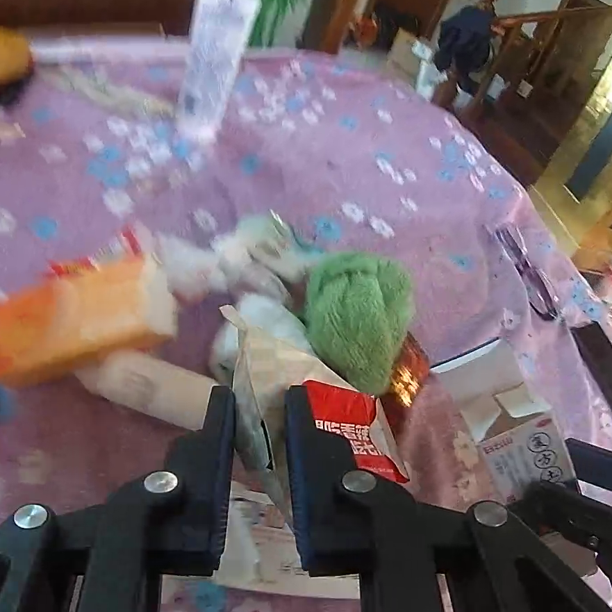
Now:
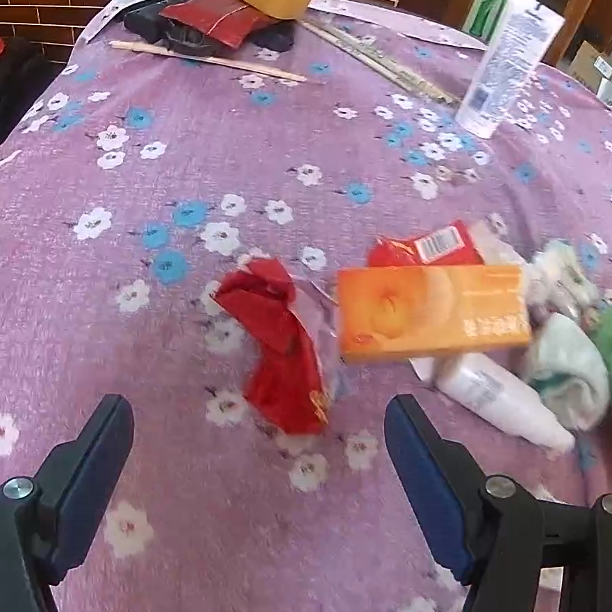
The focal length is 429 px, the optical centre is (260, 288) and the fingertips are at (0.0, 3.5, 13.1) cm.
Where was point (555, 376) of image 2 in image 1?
[231, 360]
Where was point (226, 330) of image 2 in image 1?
out of view
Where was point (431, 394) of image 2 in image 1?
[105, 403]
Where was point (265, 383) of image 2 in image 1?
out of view
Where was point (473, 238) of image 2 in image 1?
[139, 242]
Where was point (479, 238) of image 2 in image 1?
[143, 241]
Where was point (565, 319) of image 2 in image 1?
[259, 298]
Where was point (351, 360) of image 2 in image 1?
[11, 383]
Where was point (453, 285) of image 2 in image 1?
[78, 294]
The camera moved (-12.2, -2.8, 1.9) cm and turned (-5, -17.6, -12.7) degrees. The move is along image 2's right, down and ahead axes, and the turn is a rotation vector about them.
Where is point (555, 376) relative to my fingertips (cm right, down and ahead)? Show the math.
In image 1: (231, 360)
Lens distortion: too large to triangulate
Estimated depth ≈ 20.8 cm
Right of the camera ≈ 17.7 cm
Down from the camera ≈ 5.3 cm
Offset = (right, down, depth) - fingertips = (17.7, 5.3, 20.8) - (0.0, 3.5, 13.1) = (17.7, 1.8, 7.7) cm
Between the fingers? no
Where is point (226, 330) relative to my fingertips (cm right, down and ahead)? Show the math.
In image 1: out of view, so can't triangulate
Estimated depth ≈ 22.5 cm
Right of the camera = (x - centre x) · depth / focal length = (226 - 260) · 22.5 / 429 = -1.8 cm
Down from the camera = (y - centre y) · depth / focal length = (330 - 288) · 22.5 / 429 = 2.2 cm
Offset = (right, down, depth) - fingertips = (-1.8, 2.2, 22.5) - (0.0, 3.5, 13.1) = (-1.8, -1.3, 9.4) cm
Between the fingers? no
